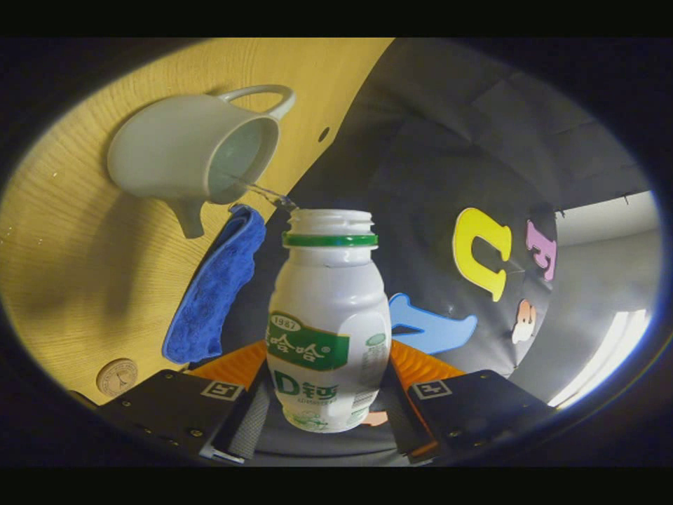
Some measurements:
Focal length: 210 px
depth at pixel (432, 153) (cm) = 44.2
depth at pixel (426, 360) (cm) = 9.7
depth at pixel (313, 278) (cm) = 8.2
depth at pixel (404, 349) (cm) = 11.3
